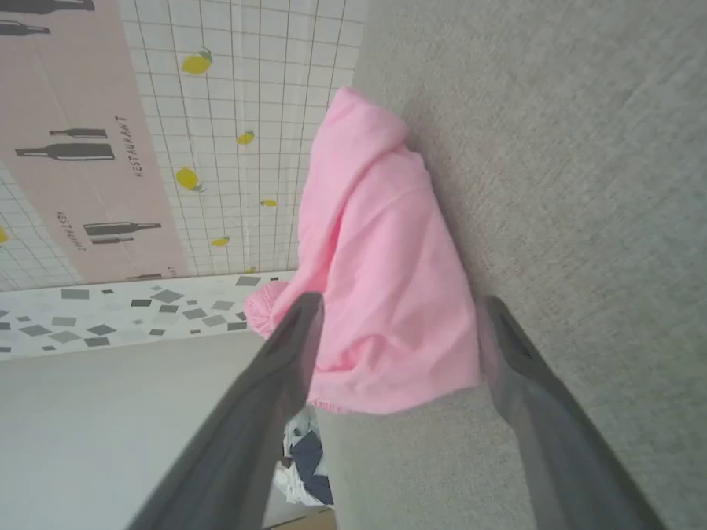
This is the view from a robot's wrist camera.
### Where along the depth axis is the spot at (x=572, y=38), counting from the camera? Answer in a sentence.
I'd say 103 mm.

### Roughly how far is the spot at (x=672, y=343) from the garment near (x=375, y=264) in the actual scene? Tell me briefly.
93 mm or so.

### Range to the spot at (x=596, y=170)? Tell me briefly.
99 mm or so.

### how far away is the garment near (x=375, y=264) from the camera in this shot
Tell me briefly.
147 mm, roughly.

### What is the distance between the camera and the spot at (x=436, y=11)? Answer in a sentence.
The spot at (x=436, y=11) sits about 169 mm away.

